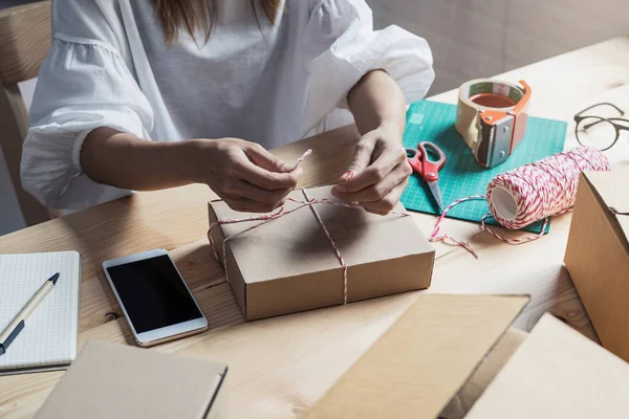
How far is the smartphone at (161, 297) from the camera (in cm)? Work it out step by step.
Edge pixels: (136, 253), (175, 340)
Physical size across the view ≈ 9.8 cm
Apparent size = √((175 - 136)² + (340 - 253)²) = 95 px
Focal length ≈ 700 px
Depth = focal length · physical size / apparent size = 700 · 9.8 / 95 = 72.2 cm
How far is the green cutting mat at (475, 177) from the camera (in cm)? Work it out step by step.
Edge pixels: (405, 126), (562, 150)
Physical size across the view ≈ 22.0 cm
Apparent size = √((562 - 405)² + (150 - 126)²) = 159 px
Depth = focal length · physical size / apparent size = 700 · 22.0 / 159 = 96.9 cm
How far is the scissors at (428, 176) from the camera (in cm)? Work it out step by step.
Edge pixels: (408, 148), (441, 214)
Physical size across the view ≈ 9.9 cm
Apparent size = √((441 - 408)² + (214 - 148)²) = 74 px
Depth = focal length · physical size / apparent size = 700 · 9.9 / 74 = 93.6 cm
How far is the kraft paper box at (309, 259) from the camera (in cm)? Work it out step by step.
Edge pixels: (221, 263), (419, 227)
Physical size across the view ≈ 20.6 cm
Apparent size = √((419 - 221)² + (263 - 227)²) = 201 px
Depth = focal length · physical size / apparent size = 700 · 20.6 / 201 = 71.7 cm
